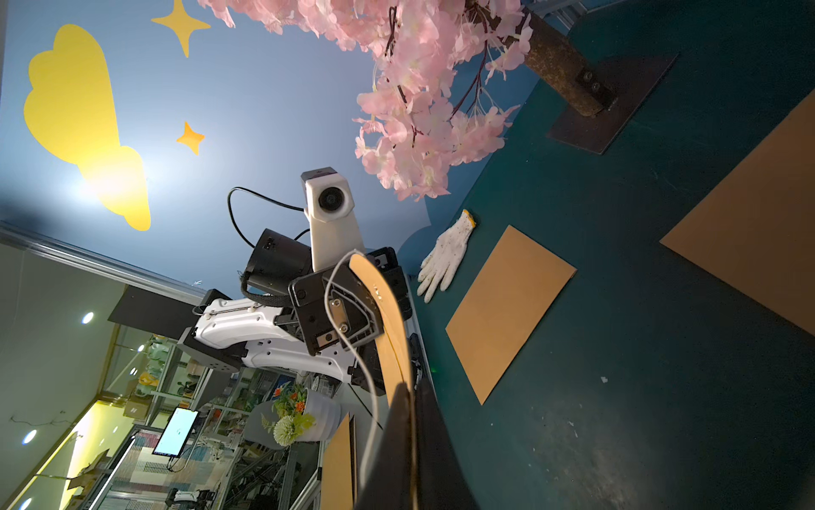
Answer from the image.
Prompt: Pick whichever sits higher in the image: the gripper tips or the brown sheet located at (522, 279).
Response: The brown sheet located at (522, 279)

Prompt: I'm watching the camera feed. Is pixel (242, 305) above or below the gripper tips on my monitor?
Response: Above

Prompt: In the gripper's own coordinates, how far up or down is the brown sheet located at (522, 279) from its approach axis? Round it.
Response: Down by 18 centimeters

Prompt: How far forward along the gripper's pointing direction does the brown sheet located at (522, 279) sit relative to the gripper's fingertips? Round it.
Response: About 33 centimeters

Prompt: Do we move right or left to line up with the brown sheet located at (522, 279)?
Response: Right

